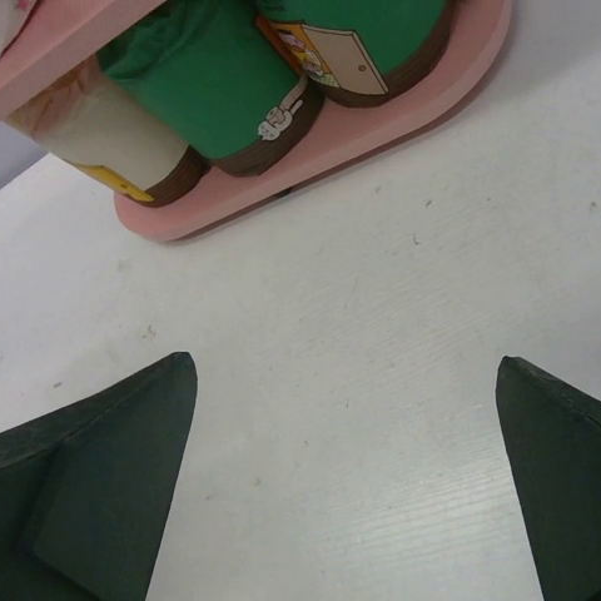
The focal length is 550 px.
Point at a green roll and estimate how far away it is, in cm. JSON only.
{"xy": [194, 61], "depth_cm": 33.9}
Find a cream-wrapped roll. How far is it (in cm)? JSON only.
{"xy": [84, 119], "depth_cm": 38.2}
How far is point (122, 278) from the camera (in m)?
0.523
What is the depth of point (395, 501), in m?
0.308
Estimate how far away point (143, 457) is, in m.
0.111
